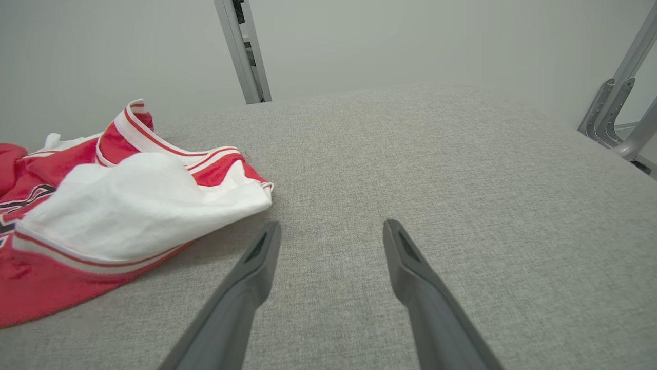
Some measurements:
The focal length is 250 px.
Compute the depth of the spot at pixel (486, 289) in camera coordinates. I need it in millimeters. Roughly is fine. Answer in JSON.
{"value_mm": 138}

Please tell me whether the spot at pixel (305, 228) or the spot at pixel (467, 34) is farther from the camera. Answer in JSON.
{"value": "spot at pixel (467, 34)"}

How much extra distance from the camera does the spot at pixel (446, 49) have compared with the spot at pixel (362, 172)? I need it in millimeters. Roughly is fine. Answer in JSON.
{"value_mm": 407}

